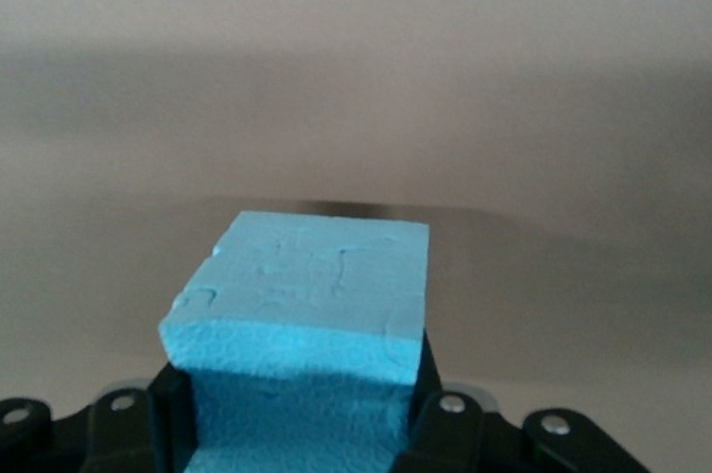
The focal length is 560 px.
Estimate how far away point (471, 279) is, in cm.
20.5
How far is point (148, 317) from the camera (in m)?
0.23
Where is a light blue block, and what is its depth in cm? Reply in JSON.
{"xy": [292, 328], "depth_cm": 11.3}
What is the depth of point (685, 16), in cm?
17.2
